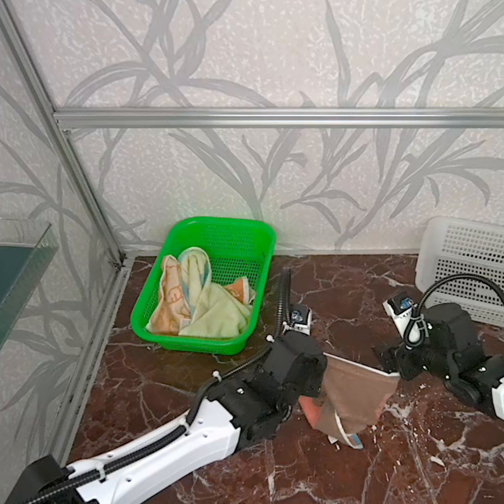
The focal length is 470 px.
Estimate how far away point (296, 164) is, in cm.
108.3
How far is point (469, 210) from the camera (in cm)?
119.6
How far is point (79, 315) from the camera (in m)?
1.113
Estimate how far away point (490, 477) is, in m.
0.870
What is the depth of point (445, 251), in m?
1.223
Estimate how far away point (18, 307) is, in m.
0.708
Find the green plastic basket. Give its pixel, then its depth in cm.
(243, 248), 115.4 cm
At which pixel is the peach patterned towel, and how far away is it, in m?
(172, 313), 1.033 m
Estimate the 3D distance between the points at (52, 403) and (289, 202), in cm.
69.7
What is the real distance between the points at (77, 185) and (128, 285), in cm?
26.1
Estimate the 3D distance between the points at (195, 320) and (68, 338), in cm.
30.5
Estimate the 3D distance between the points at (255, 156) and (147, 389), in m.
0.565
